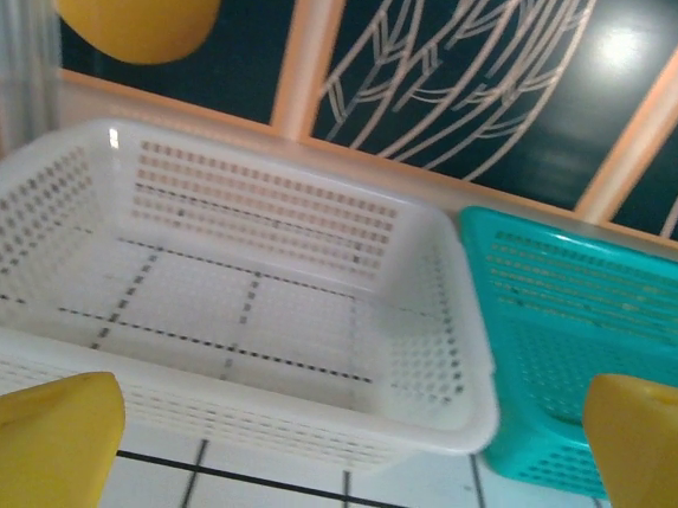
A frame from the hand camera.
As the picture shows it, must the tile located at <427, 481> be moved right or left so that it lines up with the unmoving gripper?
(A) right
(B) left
B
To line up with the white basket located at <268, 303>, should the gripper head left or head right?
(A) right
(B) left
B
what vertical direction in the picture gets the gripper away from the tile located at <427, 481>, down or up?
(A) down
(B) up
B
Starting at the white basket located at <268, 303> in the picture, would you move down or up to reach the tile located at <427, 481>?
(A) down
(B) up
A
